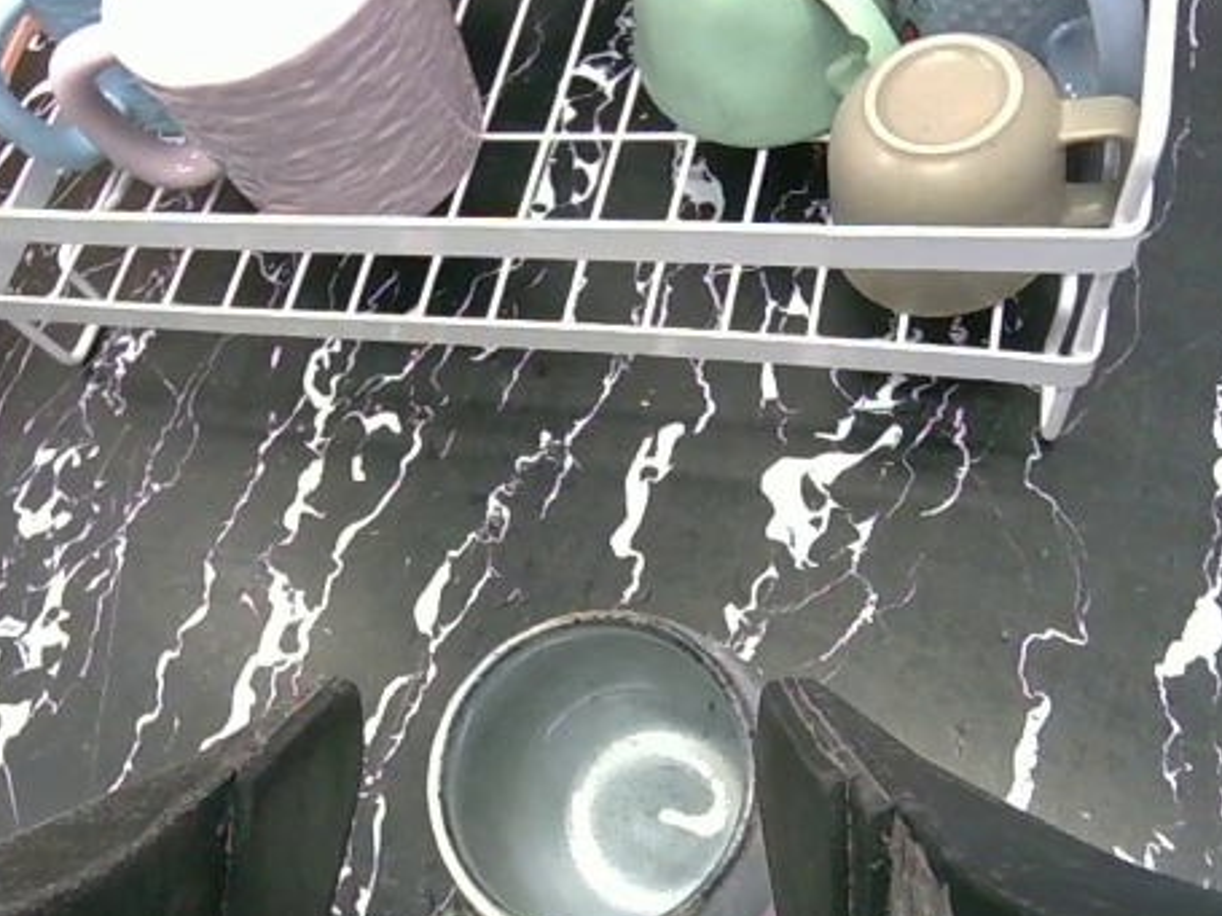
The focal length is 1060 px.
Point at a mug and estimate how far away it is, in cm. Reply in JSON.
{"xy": [302, 49], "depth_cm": 29.6}
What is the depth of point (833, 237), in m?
0.253
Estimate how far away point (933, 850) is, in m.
0.083
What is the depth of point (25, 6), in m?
0.358
